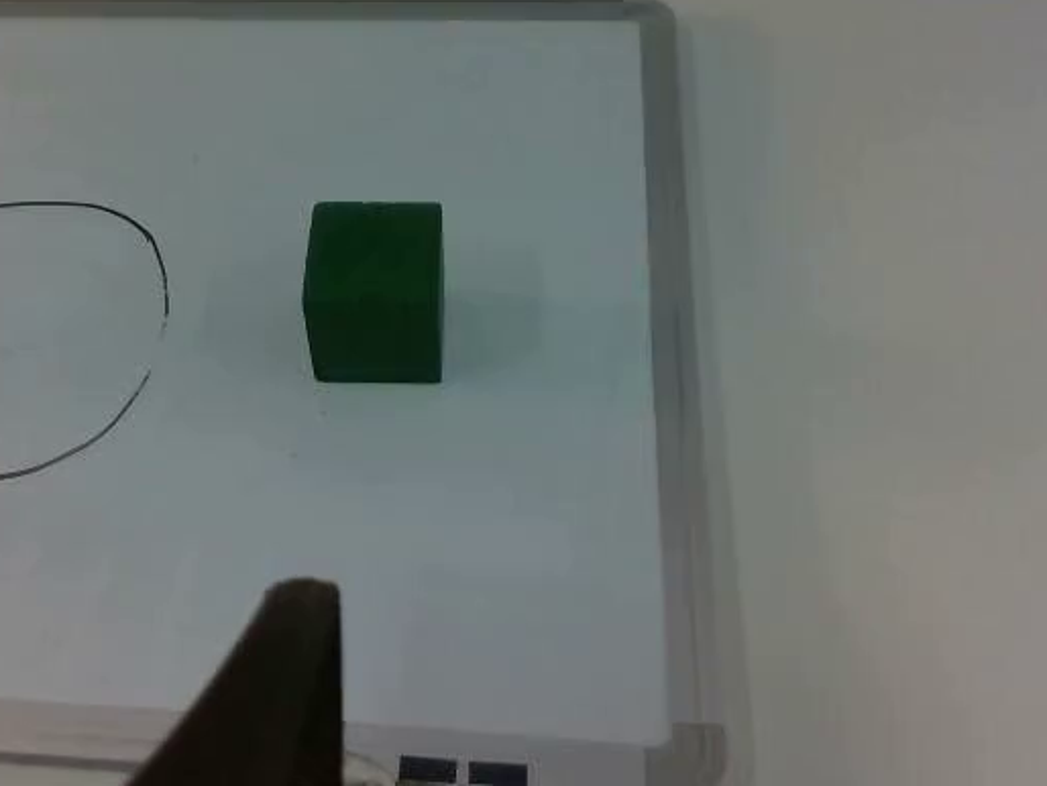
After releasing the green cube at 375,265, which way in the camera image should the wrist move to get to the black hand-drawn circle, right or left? left
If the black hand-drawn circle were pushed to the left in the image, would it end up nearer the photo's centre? no
